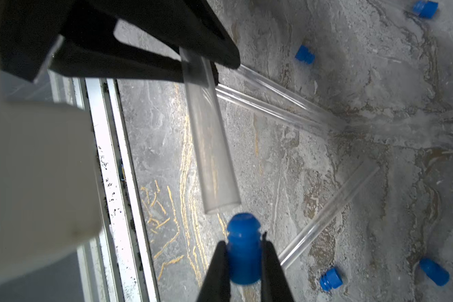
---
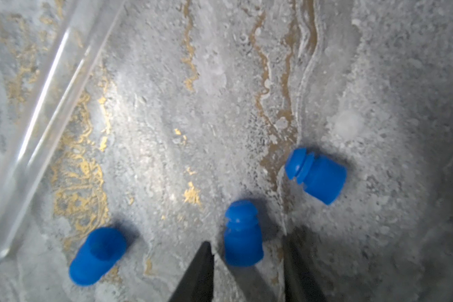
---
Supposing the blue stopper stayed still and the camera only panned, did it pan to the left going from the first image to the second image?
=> no
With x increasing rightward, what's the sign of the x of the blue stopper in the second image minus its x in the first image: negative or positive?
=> negative
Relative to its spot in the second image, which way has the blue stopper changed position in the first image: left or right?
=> right
